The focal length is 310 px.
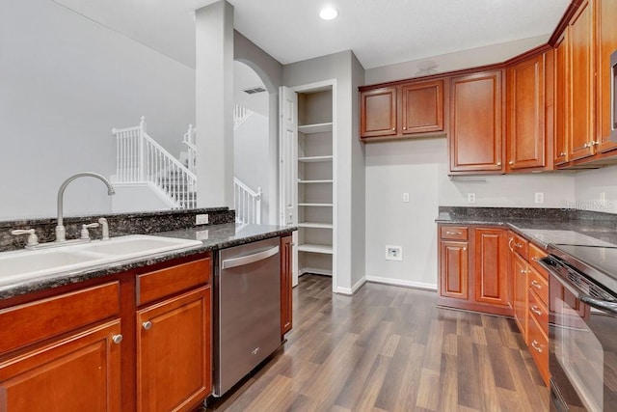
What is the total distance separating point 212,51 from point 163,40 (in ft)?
3.54

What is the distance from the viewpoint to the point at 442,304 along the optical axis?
314 cm

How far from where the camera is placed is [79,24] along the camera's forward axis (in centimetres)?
480

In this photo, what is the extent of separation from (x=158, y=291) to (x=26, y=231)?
67 centimetres

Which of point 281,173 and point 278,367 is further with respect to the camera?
point 281,173

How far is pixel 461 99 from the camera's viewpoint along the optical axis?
328 centimetres

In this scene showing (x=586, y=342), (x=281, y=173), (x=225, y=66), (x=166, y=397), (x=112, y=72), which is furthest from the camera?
(x=112, y=72)

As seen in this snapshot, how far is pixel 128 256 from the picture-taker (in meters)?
1.28

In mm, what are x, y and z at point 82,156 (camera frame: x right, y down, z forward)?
(-3655, -795, 5000)

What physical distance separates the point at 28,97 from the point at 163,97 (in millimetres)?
2216

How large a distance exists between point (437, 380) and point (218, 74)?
2805 mm

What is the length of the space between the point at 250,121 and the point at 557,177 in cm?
490

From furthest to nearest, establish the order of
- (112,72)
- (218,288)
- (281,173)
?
(112,72), (281,173), (218,288)

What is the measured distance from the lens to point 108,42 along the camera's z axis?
5.14 m

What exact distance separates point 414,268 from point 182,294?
3.05 meters

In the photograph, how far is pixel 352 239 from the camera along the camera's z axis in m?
3.62

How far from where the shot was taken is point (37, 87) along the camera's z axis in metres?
4.37

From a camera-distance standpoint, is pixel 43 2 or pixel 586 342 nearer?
pixel 586 342

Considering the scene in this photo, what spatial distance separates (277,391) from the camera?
1850mm

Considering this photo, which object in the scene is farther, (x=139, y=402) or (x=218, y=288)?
(x=218, y=288)

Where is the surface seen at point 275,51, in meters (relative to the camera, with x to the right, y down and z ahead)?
(-0.38, -1.78, 3.57)

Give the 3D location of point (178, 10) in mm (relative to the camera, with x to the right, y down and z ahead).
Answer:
(-1153, -1740, 2750)

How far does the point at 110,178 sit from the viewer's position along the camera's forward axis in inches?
215
